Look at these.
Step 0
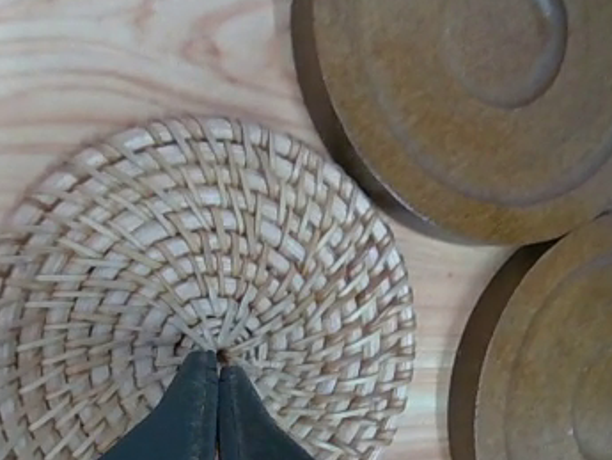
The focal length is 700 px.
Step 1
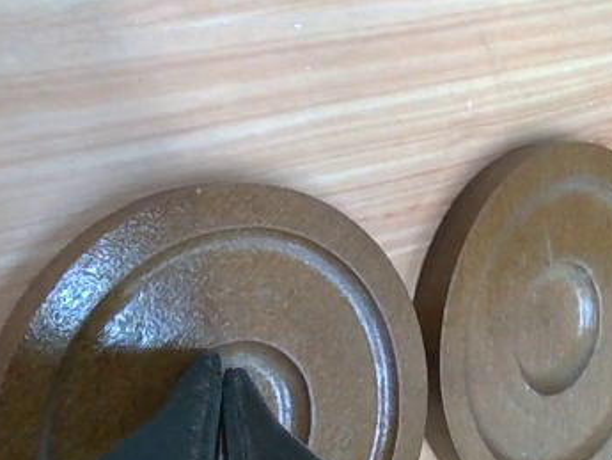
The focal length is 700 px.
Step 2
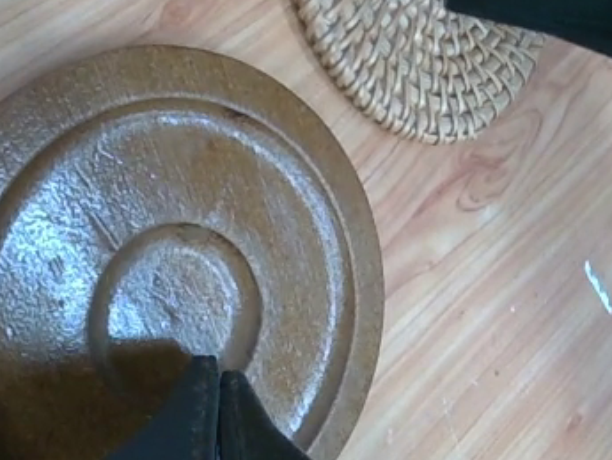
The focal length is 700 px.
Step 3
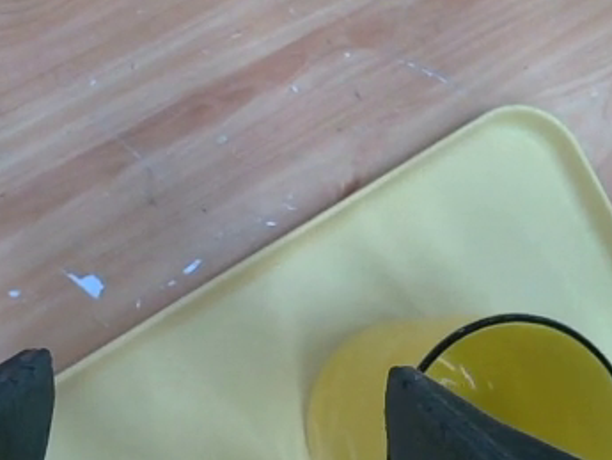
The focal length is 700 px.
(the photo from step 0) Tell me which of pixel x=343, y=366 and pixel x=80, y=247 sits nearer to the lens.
Going with pixel x=80, y=247.
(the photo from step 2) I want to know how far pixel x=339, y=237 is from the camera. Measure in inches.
6.5 inches from the camera.
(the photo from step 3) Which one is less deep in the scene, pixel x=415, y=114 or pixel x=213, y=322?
It's pixel x=213, y=322.
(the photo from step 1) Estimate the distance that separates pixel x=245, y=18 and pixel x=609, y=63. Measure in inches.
Somewhere around 5.3 inches.
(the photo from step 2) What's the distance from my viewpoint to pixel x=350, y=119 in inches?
Estimated at 7.0 inches.
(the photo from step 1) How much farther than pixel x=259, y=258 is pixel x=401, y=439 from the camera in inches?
Pixel x=401, y=439 is 1.0 inches farther back.
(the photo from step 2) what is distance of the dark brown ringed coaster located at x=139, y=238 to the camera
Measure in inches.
The dark brown ringed coaster located at x=139, y=238 sits about 5.3 inches away.
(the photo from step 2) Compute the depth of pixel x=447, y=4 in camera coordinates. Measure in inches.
Close to 7.4 inches.
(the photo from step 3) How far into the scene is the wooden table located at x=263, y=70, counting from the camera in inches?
Looks like 11.8 inches.
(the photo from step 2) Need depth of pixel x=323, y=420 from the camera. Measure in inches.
About 6.5 inches.
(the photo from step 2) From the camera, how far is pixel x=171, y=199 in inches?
Roughly 5.5 inches from the viewpoint.
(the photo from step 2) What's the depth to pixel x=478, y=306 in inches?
Depth: 8.4 inches.
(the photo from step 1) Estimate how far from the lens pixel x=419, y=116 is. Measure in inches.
Roughly 7.4 inches from the viewpoint.
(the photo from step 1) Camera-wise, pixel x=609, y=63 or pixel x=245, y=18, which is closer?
Pixel x=245, y=18 is nearer the lens.
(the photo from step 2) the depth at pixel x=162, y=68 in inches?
The camera is 5.4 inches from pixel x=162, y=68.
